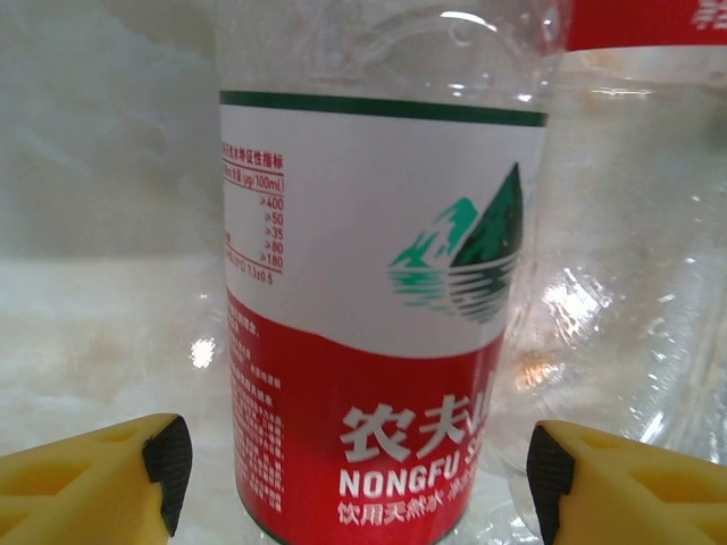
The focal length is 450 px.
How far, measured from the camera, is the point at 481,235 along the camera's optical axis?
0.234 feet

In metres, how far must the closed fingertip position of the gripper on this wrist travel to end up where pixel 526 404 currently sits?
0.095

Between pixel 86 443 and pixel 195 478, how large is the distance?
93 millimetres

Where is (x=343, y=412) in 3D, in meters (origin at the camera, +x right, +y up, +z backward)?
(-0.002, -0.024, -0.079)

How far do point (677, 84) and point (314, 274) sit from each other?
12.7cm

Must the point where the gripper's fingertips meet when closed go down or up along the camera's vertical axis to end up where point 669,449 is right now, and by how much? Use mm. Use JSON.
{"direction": "down", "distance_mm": 37}

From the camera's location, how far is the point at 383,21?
0.346ft

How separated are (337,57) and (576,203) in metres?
0.084

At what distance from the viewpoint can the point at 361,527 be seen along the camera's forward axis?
88 millimetres

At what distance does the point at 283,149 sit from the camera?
67 millimetres

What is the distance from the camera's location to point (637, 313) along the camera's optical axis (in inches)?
6.14

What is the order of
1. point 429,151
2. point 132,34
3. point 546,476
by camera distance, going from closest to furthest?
point 429,151 → point 546,476 → point 132,34

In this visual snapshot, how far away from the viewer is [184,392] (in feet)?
0.474

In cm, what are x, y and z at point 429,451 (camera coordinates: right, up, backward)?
(1.4, -3.3, -8.5)

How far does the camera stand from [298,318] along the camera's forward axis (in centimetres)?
7.5

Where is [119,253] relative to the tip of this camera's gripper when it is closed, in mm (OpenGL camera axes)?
(-68, 41, -32)

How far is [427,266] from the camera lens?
0.070m

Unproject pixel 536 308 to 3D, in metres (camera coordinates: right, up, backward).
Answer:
(0.061, -0.011, -0.149)

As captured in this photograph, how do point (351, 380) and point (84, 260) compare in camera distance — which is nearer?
point (351, 380)

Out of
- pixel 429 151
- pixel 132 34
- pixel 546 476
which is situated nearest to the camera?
pixel 429 151

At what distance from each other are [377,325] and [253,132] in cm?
3.6

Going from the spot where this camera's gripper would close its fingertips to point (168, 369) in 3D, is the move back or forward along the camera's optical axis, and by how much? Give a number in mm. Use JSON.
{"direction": "forward", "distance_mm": 47}

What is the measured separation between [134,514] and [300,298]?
4.4 centimetres

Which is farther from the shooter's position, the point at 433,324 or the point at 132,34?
the point at 132,34

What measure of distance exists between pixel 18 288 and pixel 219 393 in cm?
6.5

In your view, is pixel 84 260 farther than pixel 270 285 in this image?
Yes

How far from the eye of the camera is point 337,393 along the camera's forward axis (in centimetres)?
7.8
